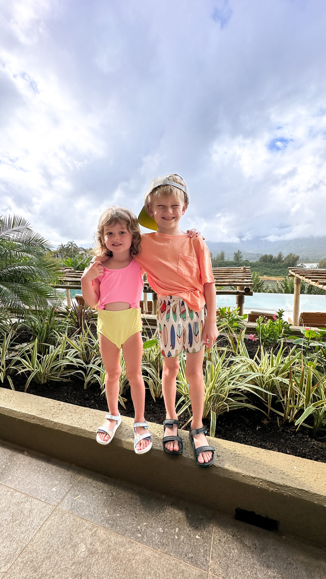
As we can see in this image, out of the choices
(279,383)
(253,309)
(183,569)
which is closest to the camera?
(183,569)

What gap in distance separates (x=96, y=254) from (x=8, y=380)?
3.90ft

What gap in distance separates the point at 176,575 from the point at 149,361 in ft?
3.48

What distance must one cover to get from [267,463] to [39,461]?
1070mm

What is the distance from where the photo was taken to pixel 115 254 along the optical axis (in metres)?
1.11

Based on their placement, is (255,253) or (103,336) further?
(255,253)

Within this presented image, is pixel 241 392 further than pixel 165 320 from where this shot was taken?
Yes

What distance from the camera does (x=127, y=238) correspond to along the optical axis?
1062 millimetres

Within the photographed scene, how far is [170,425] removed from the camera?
3.77 ft

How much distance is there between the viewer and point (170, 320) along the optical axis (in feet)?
3.59

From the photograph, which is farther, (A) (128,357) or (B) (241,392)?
(B) (241,392)

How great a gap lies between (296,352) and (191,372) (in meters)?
1.12

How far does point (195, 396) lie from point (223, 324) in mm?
1079

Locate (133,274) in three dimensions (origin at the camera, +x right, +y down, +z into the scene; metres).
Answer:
(-0.13, -0.07, 1.12)

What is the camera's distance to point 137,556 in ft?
2.86

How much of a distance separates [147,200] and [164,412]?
1.12 metres

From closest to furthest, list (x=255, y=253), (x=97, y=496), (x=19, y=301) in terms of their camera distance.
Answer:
1. (x=97, y=496)
2. (x=19, y=301)
3. (x=255, y=253)

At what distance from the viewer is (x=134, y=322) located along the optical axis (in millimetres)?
1130

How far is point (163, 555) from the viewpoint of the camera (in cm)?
88

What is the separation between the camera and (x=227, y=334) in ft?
7.15

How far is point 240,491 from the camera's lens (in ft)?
3.18

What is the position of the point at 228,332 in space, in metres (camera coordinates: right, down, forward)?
(0.59, 0.39, 2.30)

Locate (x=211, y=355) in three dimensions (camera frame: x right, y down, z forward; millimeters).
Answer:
(317, 433, 1671)
